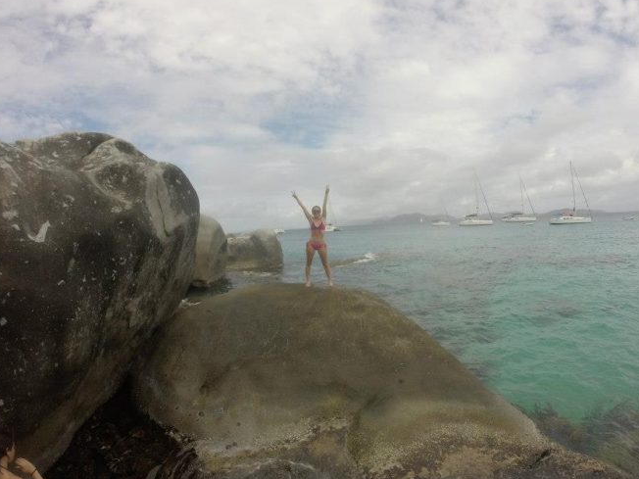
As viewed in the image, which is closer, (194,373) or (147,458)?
(147,458)

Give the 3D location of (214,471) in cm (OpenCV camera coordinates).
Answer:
(-168, 370, 640)

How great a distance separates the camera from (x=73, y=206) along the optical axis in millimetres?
5836

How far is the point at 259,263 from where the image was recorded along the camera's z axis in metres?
31.9

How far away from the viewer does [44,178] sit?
563cm

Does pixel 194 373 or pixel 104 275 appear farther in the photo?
pixel 194 373

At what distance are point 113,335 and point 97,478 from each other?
216 cm

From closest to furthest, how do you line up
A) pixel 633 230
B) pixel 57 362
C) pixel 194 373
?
pixel 57 362 < pixel 194 373 < pixel 633 230

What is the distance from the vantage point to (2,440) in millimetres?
4408

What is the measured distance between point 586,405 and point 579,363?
300 centimetres

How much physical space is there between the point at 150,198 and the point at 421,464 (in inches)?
248

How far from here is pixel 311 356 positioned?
8132mm

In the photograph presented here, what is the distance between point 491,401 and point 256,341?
15.3 feet

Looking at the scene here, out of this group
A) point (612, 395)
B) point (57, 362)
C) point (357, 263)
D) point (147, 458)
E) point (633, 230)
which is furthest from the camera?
point (633, 230)

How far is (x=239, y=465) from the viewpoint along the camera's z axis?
256 inches

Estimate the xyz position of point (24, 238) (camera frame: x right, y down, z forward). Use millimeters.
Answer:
(-3687, -6, 5102)

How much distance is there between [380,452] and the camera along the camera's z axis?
20.9 feet

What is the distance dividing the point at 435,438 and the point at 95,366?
5.76 meters

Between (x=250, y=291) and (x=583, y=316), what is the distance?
580 inches

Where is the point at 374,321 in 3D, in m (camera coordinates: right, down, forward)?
(1.20, 1.79, 8.71)

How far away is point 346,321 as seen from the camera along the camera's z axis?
868 cm

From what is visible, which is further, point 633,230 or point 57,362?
point 633,230

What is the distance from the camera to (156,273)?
766 cm
